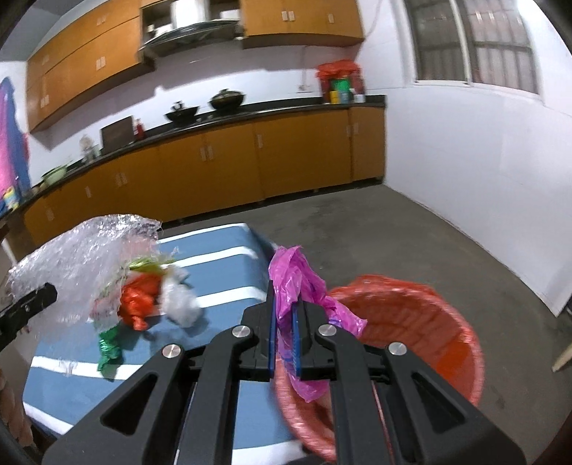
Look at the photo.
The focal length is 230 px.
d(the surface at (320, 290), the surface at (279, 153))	1.70 m
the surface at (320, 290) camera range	0.12 m
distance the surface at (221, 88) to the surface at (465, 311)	2.48 m
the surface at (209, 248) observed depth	0.50 m
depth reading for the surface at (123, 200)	1.53 m
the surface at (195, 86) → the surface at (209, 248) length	1.99 m
